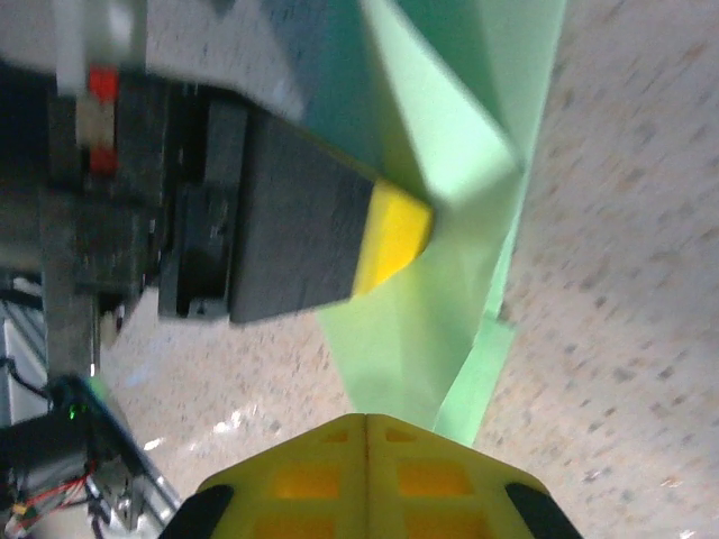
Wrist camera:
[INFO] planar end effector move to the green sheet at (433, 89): right: 0.022 m, up: 0.063 m
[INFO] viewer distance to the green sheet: 0.147 m
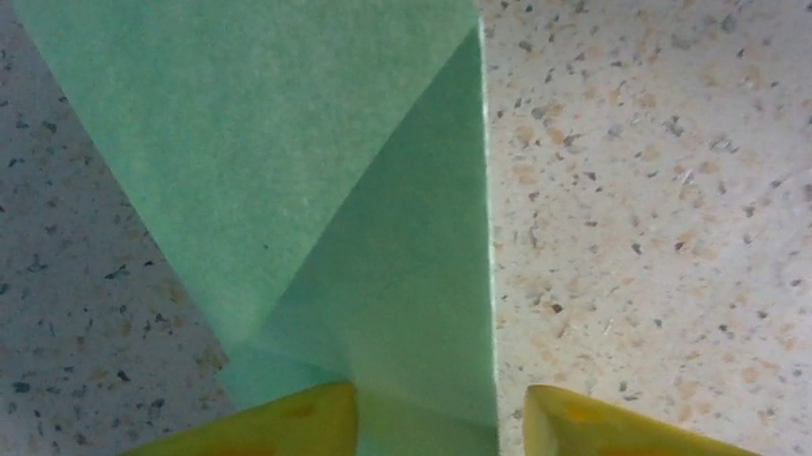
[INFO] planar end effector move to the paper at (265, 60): left: 0.040 m, up: 0.051 m
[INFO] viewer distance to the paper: 0.118 m
